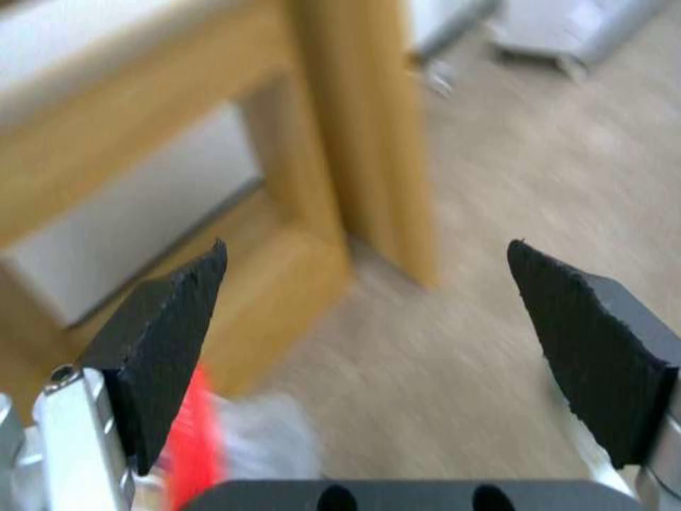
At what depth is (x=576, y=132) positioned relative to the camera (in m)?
0.947

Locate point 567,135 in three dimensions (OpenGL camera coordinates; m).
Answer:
(0.629, 0.246, -0.949)

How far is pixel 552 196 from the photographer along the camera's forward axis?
82.6 cm

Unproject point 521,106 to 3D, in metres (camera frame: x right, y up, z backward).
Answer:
(0.581, 0.353, -1.102)

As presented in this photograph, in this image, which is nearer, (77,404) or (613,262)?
(77,404)

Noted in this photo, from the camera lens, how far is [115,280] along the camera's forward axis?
3.172 ft

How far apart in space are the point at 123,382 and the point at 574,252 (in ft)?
2.735

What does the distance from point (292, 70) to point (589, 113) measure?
89.4cm

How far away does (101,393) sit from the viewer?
0.221ft

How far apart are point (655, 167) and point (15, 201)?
117.9 centimetres

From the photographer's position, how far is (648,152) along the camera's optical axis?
32.28 inches

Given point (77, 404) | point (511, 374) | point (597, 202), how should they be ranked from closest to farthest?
1. point (77, 404)
2. point (511, 374)
3. point (597, 202)

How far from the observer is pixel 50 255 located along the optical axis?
2.817ft

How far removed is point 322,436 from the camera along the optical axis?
0.634m

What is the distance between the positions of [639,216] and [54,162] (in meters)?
1.026

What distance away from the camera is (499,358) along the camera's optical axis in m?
0.626

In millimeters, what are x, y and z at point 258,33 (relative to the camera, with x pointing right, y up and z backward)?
(-127, 255, -530)

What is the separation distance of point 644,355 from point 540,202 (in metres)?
0.869

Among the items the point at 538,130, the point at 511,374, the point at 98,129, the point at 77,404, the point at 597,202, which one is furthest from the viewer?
the point at 538,130

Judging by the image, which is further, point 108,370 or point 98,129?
point 98,129

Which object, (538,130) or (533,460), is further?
(538,130)

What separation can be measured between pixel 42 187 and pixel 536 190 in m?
0.962

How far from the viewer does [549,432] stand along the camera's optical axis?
52.9cm
